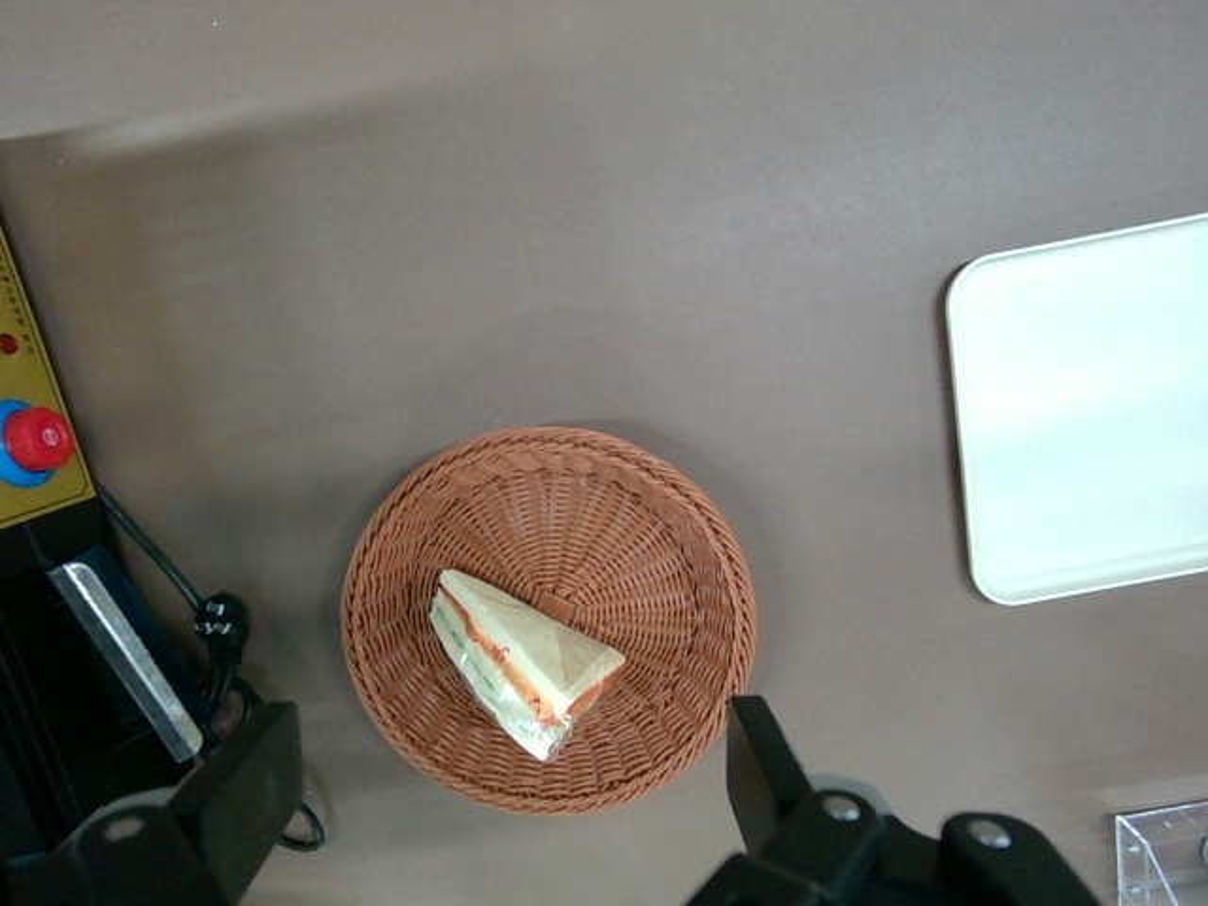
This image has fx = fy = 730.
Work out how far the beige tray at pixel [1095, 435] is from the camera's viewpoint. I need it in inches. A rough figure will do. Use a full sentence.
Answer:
The z-distance from the camera to the beige tray at pixel [1095, 435] is 21 inches.
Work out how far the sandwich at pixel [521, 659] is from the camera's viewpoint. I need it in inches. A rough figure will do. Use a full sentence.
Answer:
The z-distance from the camera to the sandwich at pixel [521, 659] is 19 inches.
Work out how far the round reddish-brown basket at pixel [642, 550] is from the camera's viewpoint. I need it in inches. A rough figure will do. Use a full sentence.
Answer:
The z-distance from the camera to the round reddish-brown basket at pixel [642, 550] is 22 inches.
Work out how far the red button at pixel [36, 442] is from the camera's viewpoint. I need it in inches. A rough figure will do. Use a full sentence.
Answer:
The z-distance from the camera to the red button at pixel [36, 442] is 18 inches.
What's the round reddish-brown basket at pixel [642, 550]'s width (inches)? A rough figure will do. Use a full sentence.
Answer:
Edge to edge, the round reddish-brown basket at pixel [642, 550] spans 12 inches.
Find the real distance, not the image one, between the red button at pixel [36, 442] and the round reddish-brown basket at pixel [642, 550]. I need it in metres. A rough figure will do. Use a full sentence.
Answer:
A string stretched from the red button at pixel [36, 442] to the round reddish-brown basket at pixel [642, 550] would measure 0.41 metres.
